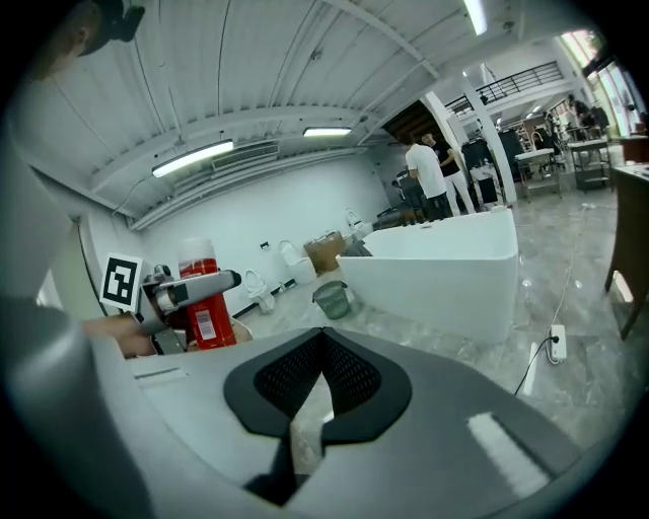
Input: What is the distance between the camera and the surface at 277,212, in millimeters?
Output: The surface at 277,212 sits about 3304 millimeters away.
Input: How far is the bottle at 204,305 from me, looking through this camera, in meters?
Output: Depth: 0.16 meters.
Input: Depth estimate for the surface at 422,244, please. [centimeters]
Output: Maybe 134 centimeters.
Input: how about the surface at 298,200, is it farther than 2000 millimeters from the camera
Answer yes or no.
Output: Yes
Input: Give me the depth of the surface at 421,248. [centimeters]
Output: 136 centimeters.
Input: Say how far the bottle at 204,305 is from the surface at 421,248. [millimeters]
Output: ~1634 millimeters
